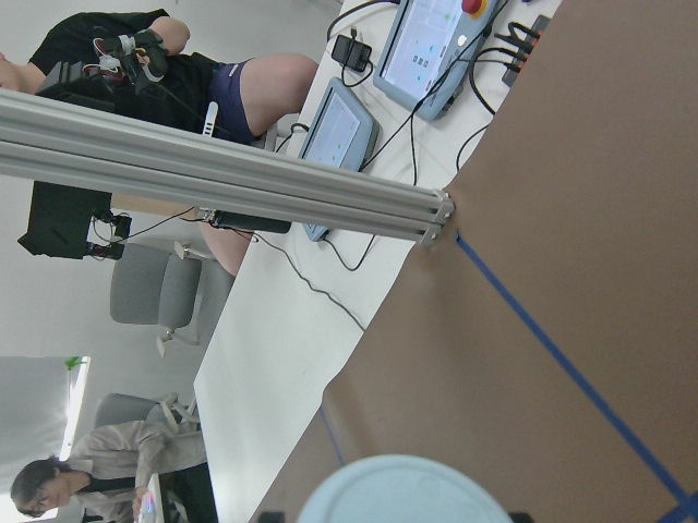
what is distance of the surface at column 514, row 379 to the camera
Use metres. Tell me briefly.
From the viewpoint of this photo, the surface at column 514, row 379 is 0.538 metres away.
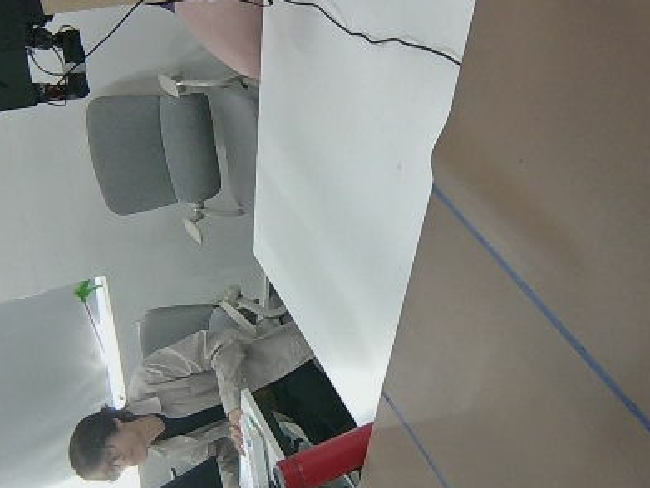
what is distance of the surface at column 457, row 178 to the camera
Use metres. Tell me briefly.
From the viewpoint of this photo, the surface at column 457, row 178 is 0.825 metres away.
